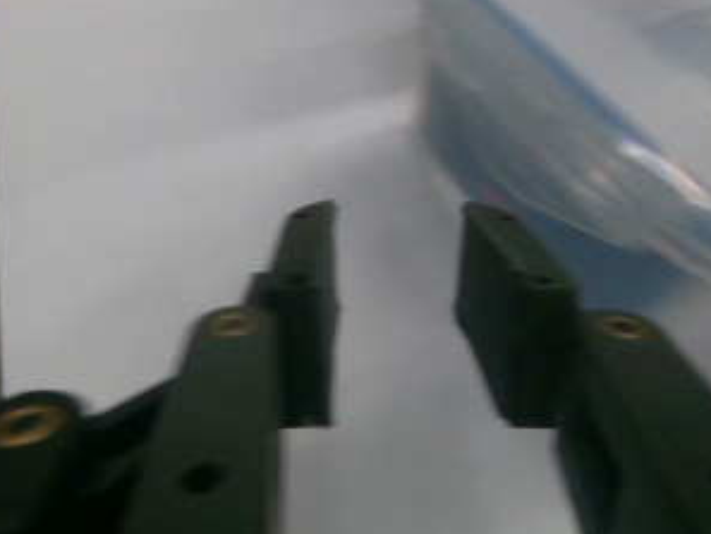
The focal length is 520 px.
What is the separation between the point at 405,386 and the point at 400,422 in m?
0.010

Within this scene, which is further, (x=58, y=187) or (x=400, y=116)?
(x=400, y=116)

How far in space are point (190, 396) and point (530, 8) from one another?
0.368 feet

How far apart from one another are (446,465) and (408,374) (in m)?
0.026

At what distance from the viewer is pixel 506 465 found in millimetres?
136

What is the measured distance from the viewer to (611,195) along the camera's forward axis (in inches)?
4.15

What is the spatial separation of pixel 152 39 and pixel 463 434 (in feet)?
0.636

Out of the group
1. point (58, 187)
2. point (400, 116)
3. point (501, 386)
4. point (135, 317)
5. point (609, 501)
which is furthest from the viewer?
point (400, 116)

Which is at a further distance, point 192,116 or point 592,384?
point 192,116

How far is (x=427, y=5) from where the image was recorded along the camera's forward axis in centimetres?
13.3

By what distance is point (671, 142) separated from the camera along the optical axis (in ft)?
0.327

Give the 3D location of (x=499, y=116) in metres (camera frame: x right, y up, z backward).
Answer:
(0.035, 0.037, -0.124)

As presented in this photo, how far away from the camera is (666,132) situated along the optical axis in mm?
101

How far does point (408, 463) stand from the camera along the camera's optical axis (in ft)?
0.442

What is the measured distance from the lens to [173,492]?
0.051 meters

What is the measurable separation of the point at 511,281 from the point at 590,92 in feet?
0.168

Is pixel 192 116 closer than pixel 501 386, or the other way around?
pixel 501 386

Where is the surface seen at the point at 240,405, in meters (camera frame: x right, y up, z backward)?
(-0.013, -0.016, -0.062)

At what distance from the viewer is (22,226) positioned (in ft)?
0.543

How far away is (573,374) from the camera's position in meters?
0.076

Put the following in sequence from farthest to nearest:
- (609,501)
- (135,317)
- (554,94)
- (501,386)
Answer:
(135,317) → (554,94) → (501,386) → (609,501)

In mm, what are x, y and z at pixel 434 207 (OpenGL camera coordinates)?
(27, 21, -178)

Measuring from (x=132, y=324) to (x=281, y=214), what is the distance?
5.7 centimetres
